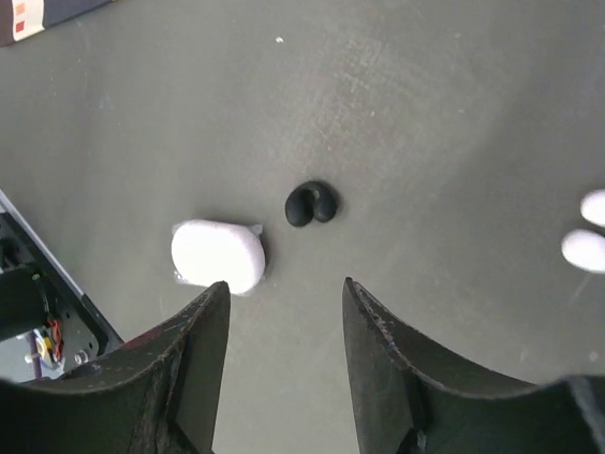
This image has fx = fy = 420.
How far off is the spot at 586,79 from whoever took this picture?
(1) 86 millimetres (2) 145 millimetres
(2)
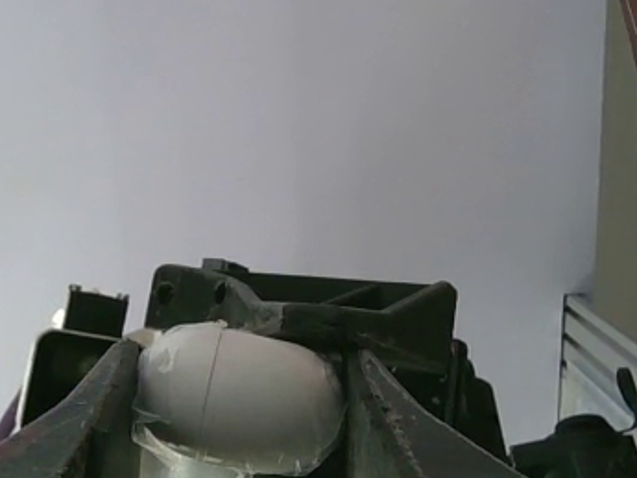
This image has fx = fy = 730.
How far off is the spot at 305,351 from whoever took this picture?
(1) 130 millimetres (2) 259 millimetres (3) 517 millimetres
(1)
